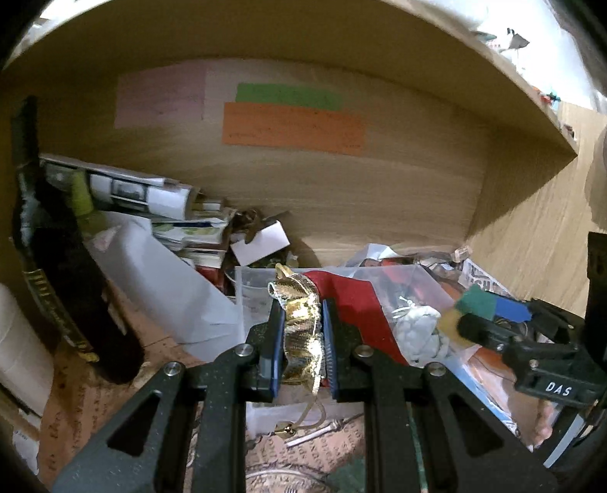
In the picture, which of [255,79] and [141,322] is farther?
[255,79]

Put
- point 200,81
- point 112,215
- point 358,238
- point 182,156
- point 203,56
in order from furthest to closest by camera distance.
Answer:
point 358,238, point 182,156, point 200,81, point 203,56, point 112,215

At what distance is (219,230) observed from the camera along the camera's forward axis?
0.25 meters

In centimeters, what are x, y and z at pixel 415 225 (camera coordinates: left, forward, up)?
(-22.2, 42.9, 4.2)

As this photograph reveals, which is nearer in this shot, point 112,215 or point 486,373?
point 112,215

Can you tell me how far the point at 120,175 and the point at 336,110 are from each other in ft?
0.95

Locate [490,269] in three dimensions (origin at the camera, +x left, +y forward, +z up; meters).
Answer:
(-0.406, 0.395, -0.050)

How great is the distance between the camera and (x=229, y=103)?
268 mm

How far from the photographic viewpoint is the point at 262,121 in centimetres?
29.2

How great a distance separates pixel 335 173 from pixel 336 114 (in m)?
0.09

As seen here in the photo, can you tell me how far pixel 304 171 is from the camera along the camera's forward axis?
1.119 feet

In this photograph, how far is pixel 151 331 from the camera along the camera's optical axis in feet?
0.60

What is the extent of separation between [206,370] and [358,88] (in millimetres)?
368

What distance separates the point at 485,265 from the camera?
0.41m

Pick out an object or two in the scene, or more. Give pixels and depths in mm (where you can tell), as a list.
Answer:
- white mug [16,351]
- red fabric pouch [353,301]: 148 mm
- clear plastic bin [253,290]
- dark bottle [62,274]

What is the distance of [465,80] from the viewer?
0.16 meters

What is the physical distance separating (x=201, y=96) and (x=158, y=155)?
0.347 ft

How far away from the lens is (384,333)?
137 millimetres
